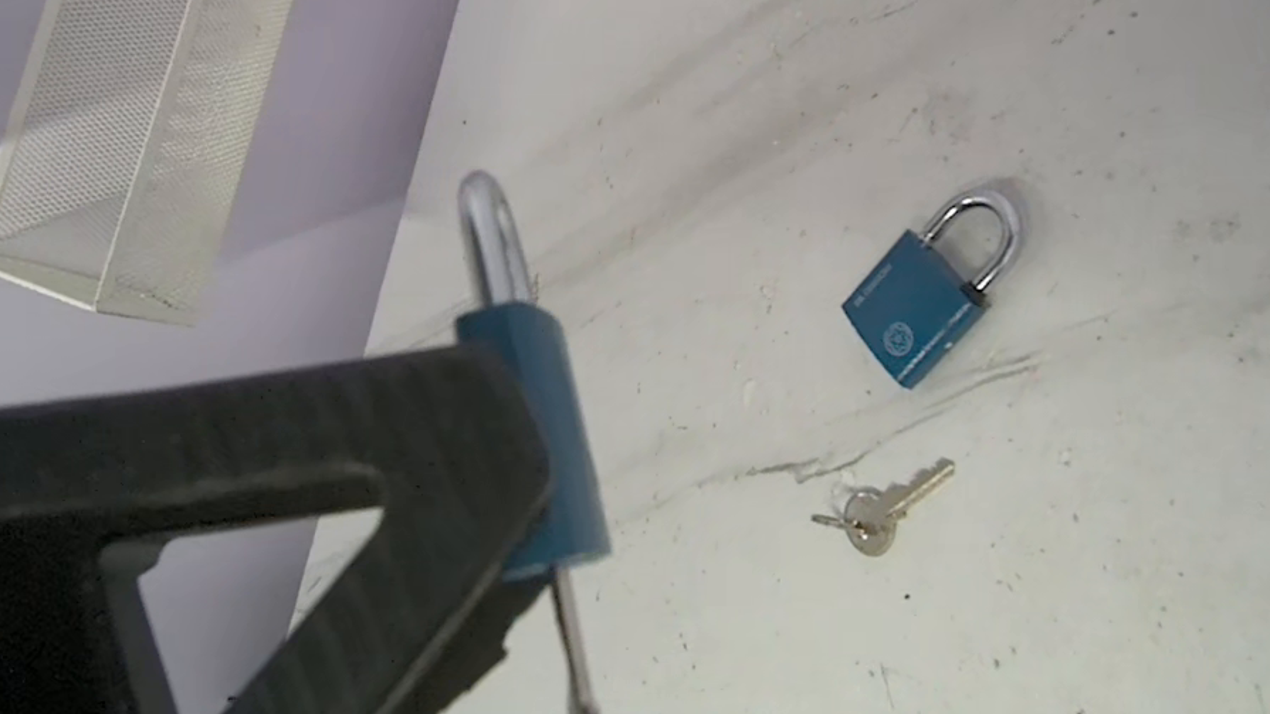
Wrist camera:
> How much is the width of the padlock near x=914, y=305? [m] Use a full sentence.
Edge to edge, the padlock near x=914, y=305 spans 0.036 m.
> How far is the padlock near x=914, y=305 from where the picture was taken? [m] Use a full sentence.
The camera sees the padlock near x=914, y=305 at a depth of 0.310 m.
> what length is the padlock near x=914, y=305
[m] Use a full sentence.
Tip to tip, the padlock near x=914, y=305 measures about 0.063 m.
